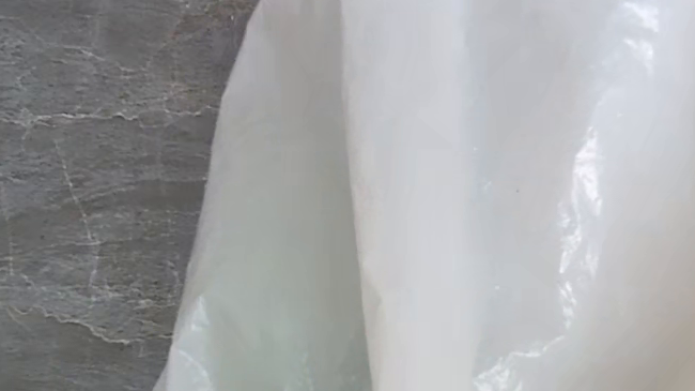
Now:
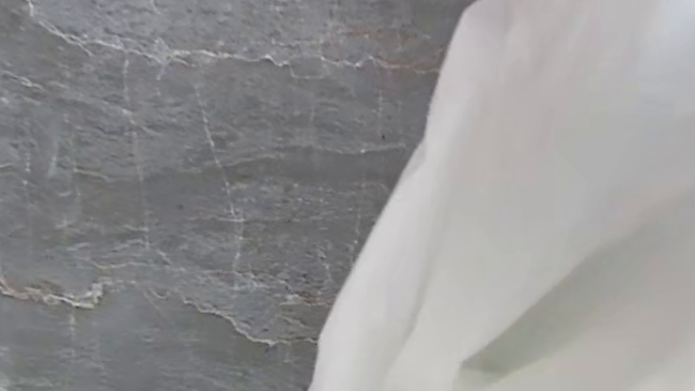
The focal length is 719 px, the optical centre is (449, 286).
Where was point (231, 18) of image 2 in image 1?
[86, 88]
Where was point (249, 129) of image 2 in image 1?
[103, 170]
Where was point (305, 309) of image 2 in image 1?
[157, 310]
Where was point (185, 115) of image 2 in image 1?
[46, 164]
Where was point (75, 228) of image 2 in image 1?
out of view
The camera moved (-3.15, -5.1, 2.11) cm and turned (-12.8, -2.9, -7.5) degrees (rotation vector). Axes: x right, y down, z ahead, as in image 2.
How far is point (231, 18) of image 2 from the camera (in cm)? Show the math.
In image 1: (86, 88)
Lens distortion: small, but non-square pixels can throw off triangulation
Depth by eye ≈ 17.3 cm
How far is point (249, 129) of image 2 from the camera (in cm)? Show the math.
In image 1: (103, 170)
Lens distortion: small, but non-square pixels can throw off triangulation
Depth by eye ≈ 17.1 cm
